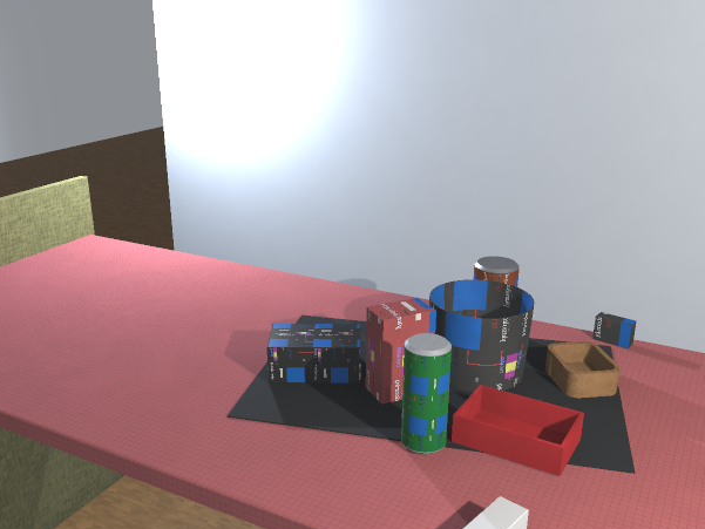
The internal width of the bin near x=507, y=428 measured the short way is 8 cm.
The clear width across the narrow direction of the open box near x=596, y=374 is 6 cm.
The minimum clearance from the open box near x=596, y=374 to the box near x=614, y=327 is 9 cm.
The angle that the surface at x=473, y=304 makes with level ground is 87°.
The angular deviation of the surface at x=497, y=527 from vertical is 89°.
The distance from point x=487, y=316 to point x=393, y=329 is 22 cm.
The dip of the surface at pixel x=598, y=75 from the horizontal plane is 90°.
